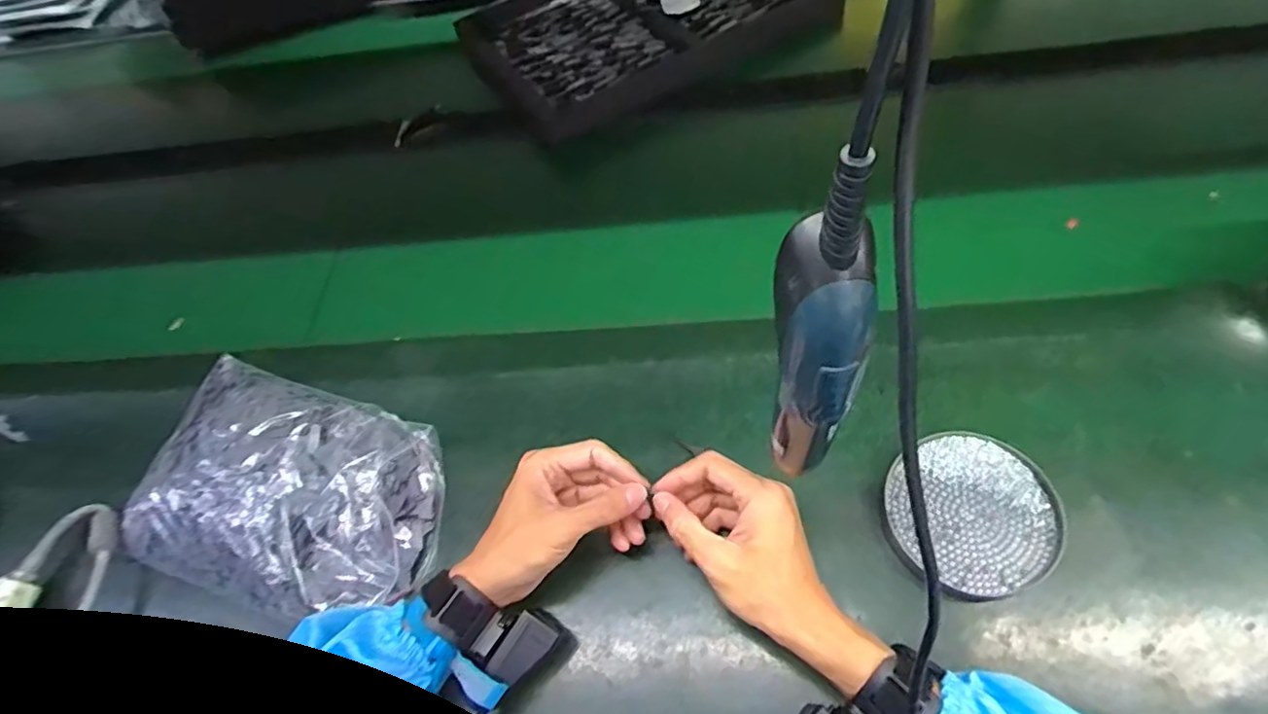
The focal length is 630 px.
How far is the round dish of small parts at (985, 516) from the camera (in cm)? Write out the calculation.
Opposite edges: (883, 516), (1064, 516)
Physical size ~ 12.8 cm
Size in pixels = 1064 - 883 = 181 px
Distance = focal length * physical size / size in pixels = 630 * 12.8 / 181 = 44.6 cm
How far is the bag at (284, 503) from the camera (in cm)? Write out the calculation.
Opposite edges: (156, 454), (435, 556)
Physical size ~ 22.2 cm
Size in pixels = sqrt((435 - 156)**2 + (556 - 454)**2) = 297 px
Distance = focal length * physical size / size in pixels = 630 * 22.2 / 297 = 47.1 cm
